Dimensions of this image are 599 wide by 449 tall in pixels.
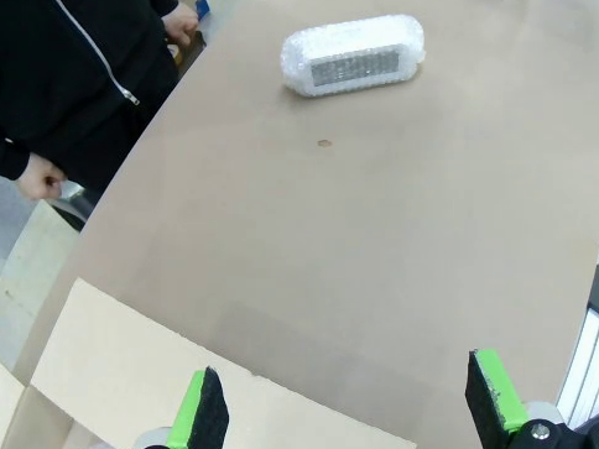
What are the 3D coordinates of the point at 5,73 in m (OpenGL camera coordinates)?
(-0.406, 0.210, -0.500)

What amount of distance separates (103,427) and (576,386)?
591mm

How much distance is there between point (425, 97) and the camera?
1.788 feet

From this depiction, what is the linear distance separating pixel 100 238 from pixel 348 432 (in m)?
0.39

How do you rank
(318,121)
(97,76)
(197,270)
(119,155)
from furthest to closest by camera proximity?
(119,155)
(97,76)
(318,121)
(197,270)

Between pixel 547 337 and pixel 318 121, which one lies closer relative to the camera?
pixel 547 337

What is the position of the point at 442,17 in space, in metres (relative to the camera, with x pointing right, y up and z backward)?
(0.208, 0.310, -0.596)

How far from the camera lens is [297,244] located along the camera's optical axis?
49.5 cm

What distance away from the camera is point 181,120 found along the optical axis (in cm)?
58.3

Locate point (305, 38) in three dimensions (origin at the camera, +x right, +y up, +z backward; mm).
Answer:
(5, 223, -508)

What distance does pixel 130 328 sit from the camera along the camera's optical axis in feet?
1.22

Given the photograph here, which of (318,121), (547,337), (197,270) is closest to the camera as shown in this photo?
(547,337)

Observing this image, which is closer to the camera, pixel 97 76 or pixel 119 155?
pixel 97 76

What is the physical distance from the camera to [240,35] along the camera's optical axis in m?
0.63

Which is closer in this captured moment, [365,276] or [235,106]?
[365,276]

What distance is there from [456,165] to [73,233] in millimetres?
1511

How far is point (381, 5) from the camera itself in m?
0.62

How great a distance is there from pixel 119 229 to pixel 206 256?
12.7 cm

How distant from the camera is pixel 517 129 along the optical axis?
51.2cm

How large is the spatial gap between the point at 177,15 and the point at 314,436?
744 millimetres

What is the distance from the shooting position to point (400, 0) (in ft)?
2.03

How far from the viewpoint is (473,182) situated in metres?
0.49

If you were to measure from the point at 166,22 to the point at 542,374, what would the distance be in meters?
0.81
